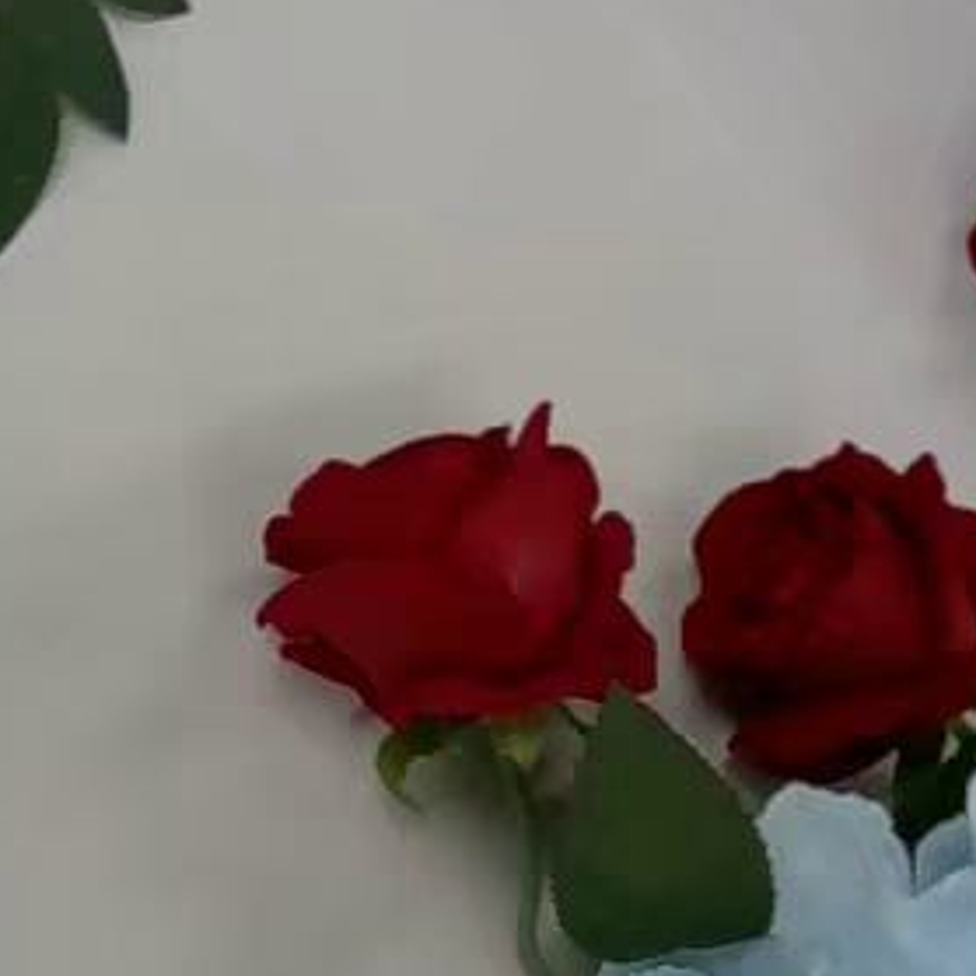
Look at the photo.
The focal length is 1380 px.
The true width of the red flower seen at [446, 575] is 6.1 cm.
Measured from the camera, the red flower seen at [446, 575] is 28.1 cm away.
